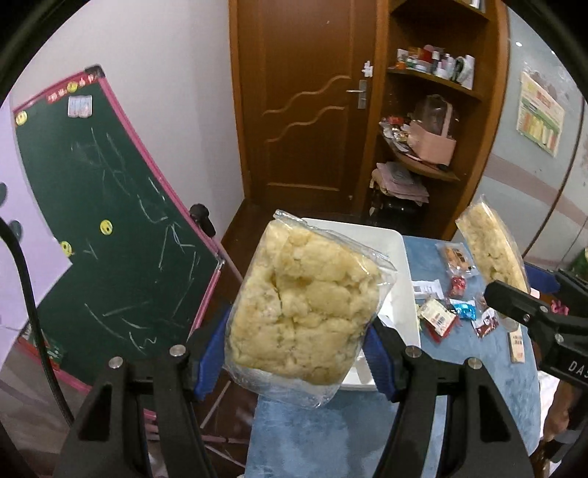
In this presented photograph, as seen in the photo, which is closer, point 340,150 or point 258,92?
point 258,92

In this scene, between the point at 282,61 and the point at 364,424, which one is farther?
the point at 282,61

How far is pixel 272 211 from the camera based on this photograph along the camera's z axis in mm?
1738

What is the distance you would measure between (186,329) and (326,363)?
0.523m

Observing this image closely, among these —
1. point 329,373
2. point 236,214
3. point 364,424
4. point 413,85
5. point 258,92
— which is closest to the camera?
point 329,373

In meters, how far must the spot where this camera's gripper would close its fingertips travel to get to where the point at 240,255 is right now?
1.329

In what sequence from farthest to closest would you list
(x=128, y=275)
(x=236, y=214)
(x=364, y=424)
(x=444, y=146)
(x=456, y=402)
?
(x=236, y=214) → (x=444, y=146) → (x=128, y=275) → (x=364, y=424) → (x=456, y=402)

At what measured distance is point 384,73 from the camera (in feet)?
3.072

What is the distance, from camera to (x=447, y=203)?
2.944ft

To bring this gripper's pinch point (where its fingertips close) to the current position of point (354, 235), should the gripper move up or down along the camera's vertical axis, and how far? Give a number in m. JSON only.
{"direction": "up", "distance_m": 0.065}

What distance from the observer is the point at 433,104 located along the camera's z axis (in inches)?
28.85

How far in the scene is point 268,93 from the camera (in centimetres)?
116.3

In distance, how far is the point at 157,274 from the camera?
0.450 meters

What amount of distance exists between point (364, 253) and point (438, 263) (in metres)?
0.524

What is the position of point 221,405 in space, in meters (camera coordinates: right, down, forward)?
(-0.327, 0.713, 0.819)

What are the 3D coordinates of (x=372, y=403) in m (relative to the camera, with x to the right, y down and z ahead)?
(0.129, 0.250, 0.287)

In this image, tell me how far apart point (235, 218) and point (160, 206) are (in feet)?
3.671

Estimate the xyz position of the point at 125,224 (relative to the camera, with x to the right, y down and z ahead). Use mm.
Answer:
(-351, -53, 378)

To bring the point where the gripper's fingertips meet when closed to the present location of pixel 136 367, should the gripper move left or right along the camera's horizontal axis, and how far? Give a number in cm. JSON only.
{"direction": "left", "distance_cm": 5.8}

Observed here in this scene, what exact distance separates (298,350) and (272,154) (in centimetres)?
155.9

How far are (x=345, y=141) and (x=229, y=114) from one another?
76.3 centimetres

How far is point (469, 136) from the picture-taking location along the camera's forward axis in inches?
25.68

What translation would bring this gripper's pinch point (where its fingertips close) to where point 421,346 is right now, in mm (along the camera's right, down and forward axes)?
(245, 149, 219)

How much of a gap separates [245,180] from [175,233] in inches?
48.24

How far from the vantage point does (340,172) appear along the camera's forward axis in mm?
1499

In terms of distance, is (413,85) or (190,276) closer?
(190,276)

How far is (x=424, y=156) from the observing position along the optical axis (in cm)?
85.7
